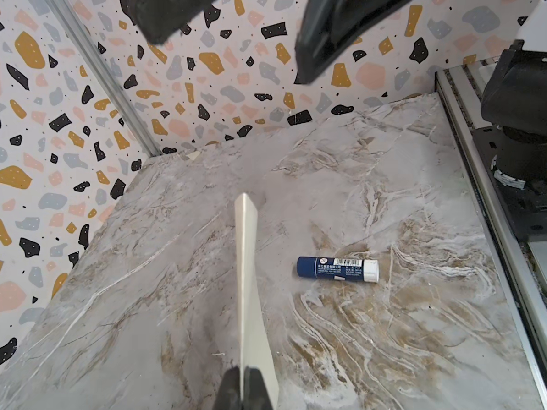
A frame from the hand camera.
### The blue glue stick at pixel x=314, y=266: left or right of the hand?
right

### Looking down the gripper's axis, how far ahead of the tips is the blue glue stick at pixel x=314, y=266? (Unit: cm)
26.2

